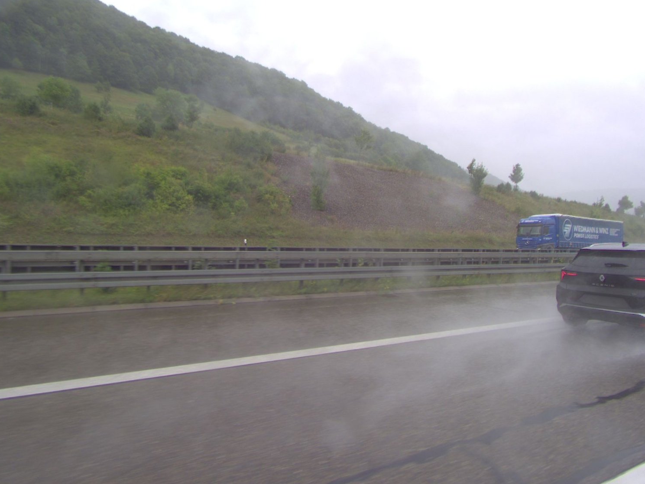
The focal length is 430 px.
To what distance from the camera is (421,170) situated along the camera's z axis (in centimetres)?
7559

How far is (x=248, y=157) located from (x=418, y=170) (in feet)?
120

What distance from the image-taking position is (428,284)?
13.7 m

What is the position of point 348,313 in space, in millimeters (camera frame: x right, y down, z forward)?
(722, 1933, 12102)

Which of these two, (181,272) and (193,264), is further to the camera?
(193,264)

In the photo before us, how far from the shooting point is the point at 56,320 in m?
8.32

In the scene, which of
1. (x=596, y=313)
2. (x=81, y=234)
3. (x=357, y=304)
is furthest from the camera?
(x=81, y=234)

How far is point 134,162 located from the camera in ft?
125

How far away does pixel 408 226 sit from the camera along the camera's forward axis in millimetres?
46482

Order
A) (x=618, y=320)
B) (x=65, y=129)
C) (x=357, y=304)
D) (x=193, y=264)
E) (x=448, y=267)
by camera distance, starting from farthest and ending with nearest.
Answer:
(x=65, y=129)
(x=448, y=267)
(x=357, y=304)
(x=193, y=264)
(x=618, y=320)

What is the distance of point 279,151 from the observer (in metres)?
59.3

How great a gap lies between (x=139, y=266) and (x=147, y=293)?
177 cm

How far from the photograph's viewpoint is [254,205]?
37.9 m

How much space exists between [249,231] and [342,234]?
375 inches

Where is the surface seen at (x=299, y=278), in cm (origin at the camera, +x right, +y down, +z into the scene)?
(-66, 99, 1202)

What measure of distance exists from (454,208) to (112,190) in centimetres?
4524

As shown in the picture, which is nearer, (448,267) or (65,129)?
(448,267)

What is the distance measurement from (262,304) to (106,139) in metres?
41.0

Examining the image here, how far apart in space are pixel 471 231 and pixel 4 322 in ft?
164

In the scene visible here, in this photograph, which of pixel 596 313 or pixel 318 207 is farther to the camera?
pixel 318 207

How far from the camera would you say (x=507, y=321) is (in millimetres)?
6822

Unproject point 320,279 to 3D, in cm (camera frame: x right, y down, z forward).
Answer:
(-6, 105, 1244)

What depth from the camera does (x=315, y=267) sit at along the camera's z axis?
11.5m
